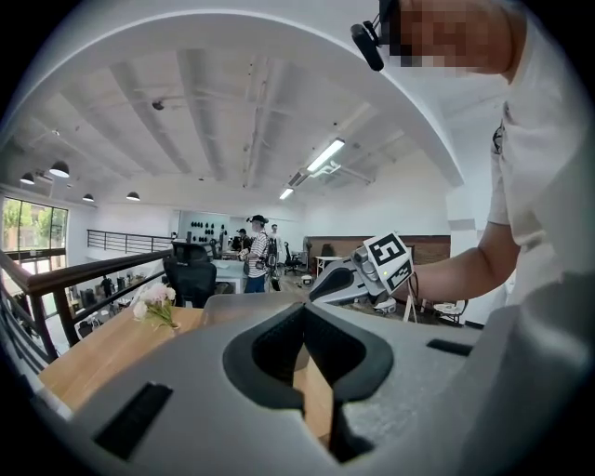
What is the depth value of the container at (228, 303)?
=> around 52.0 centimetres
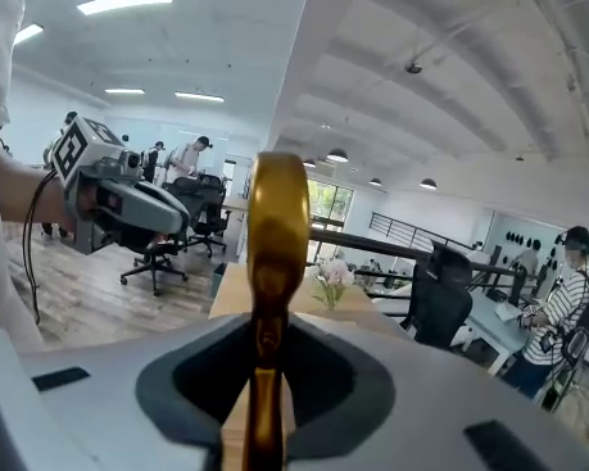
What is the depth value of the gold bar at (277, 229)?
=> around 8.4 centimetres
